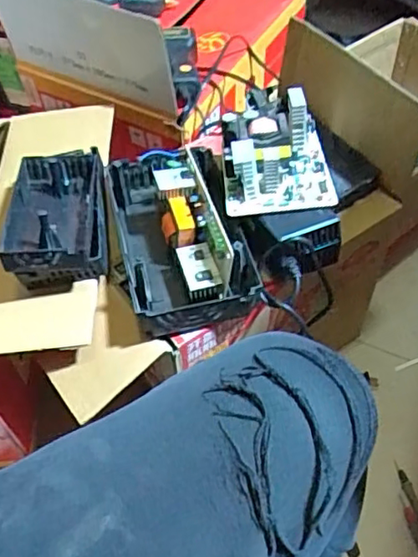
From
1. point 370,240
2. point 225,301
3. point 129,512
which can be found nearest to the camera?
point 129,512

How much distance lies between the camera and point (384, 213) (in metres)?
0.669

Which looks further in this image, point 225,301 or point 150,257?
point 150,257

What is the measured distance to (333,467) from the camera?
1.052 feet

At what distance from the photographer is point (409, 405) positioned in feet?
2.724

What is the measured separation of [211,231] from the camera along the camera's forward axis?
1.928ft

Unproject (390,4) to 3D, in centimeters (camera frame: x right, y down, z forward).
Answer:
(32.9, -49.3, 111.4)

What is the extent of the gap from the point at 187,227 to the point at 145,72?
36.1 centimetres

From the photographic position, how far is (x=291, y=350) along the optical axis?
0.361 meters

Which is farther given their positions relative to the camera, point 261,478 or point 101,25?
point 101,25

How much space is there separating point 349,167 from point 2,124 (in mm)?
431

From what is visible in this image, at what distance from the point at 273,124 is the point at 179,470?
43.5cm

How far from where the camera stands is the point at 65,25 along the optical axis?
2.594 ft

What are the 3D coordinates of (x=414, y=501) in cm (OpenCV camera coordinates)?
(26.0, 28.2, 73.5)

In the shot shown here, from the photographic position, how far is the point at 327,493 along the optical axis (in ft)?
1.047

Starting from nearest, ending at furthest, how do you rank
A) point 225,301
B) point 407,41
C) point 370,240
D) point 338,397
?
point 338,397 → point 225,301 → point 370,240 → point 407,41

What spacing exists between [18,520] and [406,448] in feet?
1.977

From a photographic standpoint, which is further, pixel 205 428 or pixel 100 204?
pixel 100 204

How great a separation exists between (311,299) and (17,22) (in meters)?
0.533

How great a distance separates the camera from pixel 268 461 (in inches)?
12.54

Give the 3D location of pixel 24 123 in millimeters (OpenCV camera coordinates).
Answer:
(-242, -203, 811)

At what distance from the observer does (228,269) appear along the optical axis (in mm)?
568

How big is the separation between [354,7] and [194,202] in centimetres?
75.4
